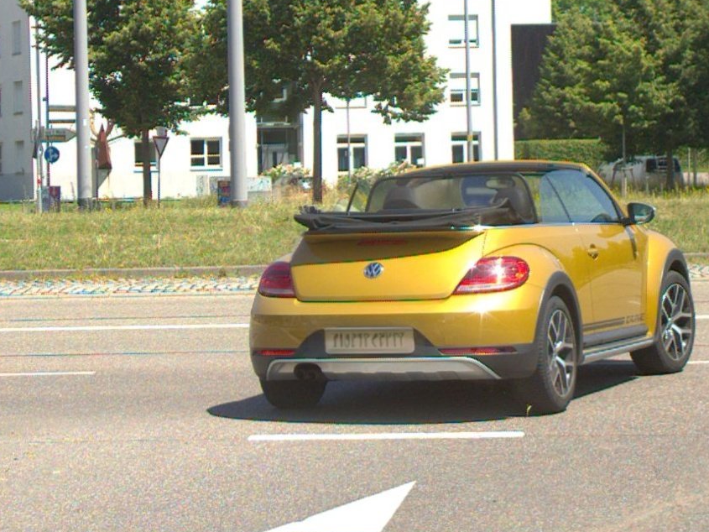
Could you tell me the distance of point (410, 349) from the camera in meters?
15.8

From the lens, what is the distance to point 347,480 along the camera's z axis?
529 inches

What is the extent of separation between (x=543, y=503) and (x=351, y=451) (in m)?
2.44

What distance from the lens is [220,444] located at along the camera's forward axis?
15.2 m

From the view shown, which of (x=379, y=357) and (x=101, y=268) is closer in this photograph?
(x=379, y=357)

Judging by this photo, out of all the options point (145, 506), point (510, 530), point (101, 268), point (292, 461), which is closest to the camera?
point (510, 530)

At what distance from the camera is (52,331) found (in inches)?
924

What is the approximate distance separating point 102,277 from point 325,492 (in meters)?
16.8

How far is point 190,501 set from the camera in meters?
12.7

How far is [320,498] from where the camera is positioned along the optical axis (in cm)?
1276

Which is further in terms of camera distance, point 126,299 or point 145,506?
point 126,299

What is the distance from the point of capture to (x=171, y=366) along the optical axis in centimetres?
1988

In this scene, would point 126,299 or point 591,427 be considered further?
point 126,299

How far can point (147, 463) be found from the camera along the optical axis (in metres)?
14.2

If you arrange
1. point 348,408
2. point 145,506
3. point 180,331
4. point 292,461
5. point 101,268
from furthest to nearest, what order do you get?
point 101,268, point 180,331, point 348,408, point 292,461, point 145,506

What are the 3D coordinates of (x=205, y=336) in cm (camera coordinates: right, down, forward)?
(-118, 55, 2262)

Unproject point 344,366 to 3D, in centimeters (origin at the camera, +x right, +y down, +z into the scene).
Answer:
(-6, 55, 1596)

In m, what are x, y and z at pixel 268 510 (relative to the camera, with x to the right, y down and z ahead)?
(-0.37, 1.04, 12.34)

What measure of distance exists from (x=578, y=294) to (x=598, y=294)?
1.04 feet

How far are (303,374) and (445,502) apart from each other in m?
3.77

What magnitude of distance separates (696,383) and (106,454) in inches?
193

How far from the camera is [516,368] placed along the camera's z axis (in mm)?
15724

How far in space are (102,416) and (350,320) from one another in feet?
5.87
